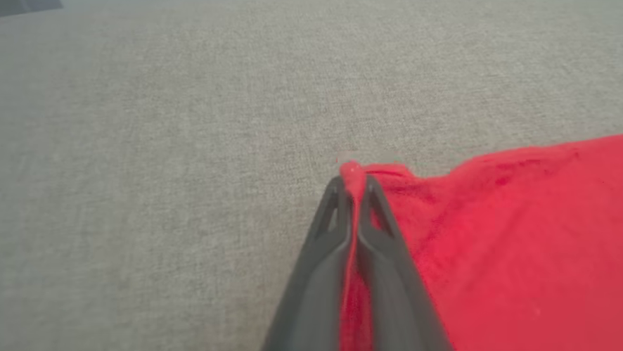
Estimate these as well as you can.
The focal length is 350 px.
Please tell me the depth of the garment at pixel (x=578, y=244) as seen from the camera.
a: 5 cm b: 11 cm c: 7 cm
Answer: b
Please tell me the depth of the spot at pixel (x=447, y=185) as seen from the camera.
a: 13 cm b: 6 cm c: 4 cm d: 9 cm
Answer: a
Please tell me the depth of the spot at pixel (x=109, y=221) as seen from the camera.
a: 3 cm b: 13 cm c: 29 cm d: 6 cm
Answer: b
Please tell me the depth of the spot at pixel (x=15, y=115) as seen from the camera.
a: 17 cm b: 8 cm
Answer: a
